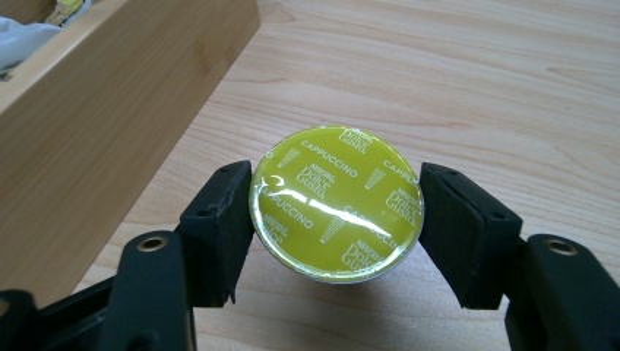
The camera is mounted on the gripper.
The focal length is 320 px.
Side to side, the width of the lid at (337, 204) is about 4.5 cm.
